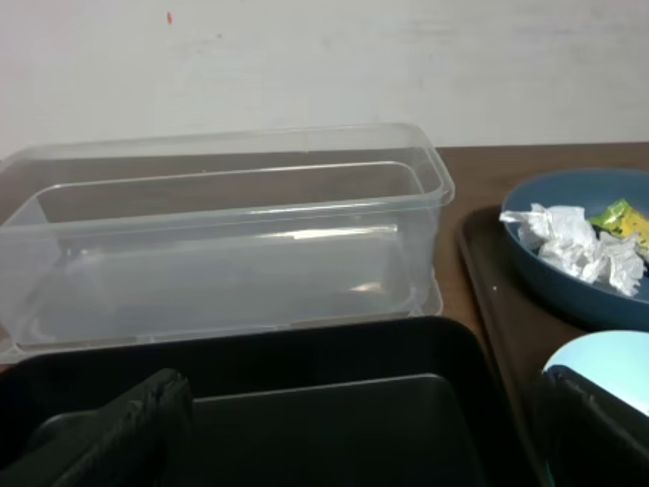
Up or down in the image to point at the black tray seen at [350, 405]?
down
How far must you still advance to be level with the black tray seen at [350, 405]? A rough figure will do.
5in
